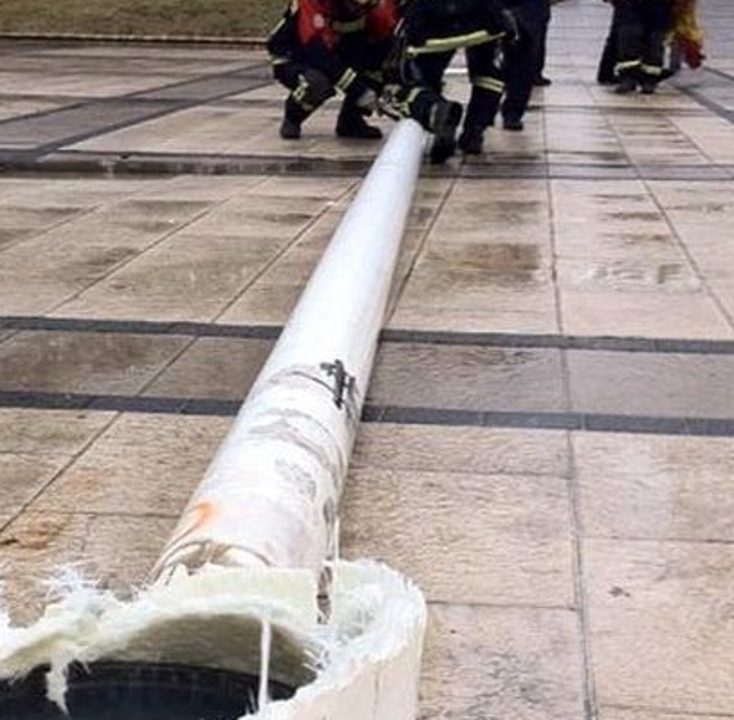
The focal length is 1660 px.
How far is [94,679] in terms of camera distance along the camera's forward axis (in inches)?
60.9

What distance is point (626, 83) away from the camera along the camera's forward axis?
18104 millimetres

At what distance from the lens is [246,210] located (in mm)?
9374

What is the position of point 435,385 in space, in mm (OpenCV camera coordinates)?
(234, 87, 5675)

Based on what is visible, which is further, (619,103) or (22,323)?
(619,103)

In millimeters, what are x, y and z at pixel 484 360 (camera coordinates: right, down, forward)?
(425, 1, 6030)

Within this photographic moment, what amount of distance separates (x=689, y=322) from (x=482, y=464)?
214 centimetres

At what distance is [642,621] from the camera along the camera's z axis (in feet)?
12.1

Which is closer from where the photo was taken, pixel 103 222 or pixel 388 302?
pixel 388 302

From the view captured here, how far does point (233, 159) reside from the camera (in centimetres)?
1184

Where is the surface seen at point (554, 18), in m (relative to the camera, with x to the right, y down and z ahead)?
(3.70, -6.71, 33.20)

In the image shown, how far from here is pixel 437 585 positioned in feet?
12.7

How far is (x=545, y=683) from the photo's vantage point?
3358 mm

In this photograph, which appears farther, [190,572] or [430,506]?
[430,506]

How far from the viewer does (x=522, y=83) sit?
13888 millimetres

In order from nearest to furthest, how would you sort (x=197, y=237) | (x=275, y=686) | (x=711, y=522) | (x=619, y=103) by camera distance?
(x=275, y=686) → (x=711, y=522) → (x=197, y=237) → (x=619, y=103)

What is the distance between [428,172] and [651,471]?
6523 mm

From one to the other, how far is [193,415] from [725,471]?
5.41 feet

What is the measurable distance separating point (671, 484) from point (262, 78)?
54.0 ft

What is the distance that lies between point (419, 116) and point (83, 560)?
7.46 metres

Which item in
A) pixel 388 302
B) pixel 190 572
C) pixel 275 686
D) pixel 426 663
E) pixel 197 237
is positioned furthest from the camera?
pixel 197 237

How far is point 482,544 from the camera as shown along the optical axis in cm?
415

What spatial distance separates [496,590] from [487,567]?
15 cm
